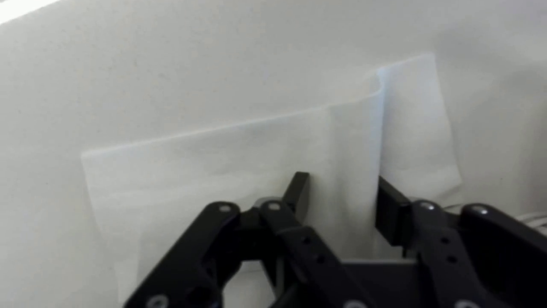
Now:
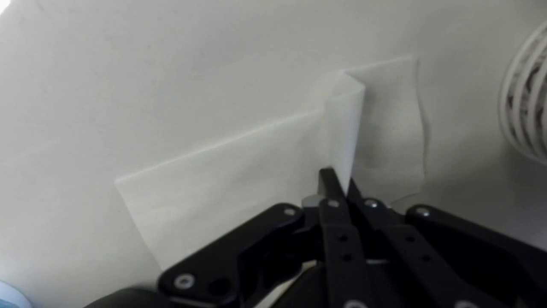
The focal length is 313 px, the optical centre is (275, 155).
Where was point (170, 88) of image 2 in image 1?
[219, 169]
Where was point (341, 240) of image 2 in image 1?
on the gripper
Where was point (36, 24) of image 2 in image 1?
[126, 76]
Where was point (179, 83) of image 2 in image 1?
[229, 167]
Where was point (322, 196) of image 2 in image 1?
on the gripper
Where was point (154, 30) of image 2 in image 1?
[227, 117]
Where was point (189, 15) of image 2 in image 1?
[263, 116]
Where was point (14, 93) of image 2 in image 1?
[71, 124]
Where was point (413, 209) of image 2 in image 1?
on the gripper
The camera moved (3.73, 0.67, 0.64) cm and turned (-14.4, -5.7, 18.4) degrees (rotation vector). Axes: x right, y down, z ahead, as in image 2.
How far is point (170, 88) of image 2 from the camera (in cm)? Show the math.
In image 1: (219, 169)
Lens distortion: small
Corrected for the turn = (219, 169) rotated by (14.4, 5.7, -18.4) degrees = (244, 103)
Shift in x = 244 - 170 = 74 px
Pixels from centre = 244 - 275 = -31 px
Depth = (focal length · move right - pixels from centre · move ahead) / shift = (313 · 3.73 - (-31) · 0.64) / 74 = (1167.49 - (-19.84)) / 74 = 1187.33 / 74 = 16.0 cm
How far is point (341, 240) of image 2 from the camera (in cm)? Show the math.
In image 1: it moves with the camera, so can't triangulate
Estimated depth ≈ 9.6 cm
